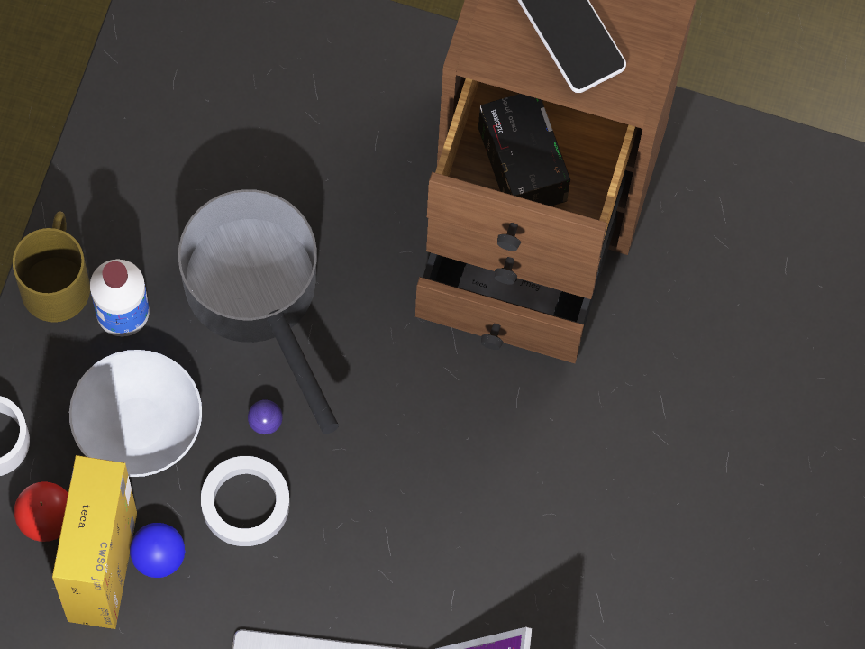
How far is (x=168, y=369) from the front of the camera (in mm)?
4196

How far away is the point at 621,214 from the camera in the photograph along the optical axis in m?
4.291

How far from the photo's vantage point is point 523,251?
13.188ft

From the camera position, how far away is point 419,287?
4.133 metres

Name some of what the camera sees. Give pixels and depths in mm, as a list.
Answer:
- ball [157, 550]: 4091 mm

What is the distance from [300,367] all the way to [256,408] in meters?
0.094

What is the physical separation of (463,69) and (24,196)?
4.736ft

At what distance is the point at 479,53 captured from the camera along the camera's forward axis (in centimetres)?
390.0

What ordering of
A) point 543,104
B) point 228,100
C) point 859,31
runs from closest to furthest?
point 543,104
point 228,100
point 859,31

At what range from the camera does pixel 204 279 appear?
4264 mm

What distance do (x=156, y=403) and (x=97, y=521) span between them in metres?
0.310

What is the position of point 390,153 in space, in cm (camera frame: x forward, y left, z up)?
(432.7, 5.3, 21.6)

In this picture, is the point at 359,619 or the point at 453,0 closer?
the point at 359,619

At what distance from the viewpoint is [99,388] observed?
4.201 metres

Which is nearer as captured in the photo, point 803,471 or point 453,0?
point 803,471

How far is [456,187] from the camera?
12.689 feet

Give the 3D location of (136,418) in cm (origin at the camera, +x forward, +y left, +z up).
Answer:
(420.6, 36.5, -11.6)

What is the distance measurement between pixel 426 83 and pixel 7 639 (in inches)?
34.86
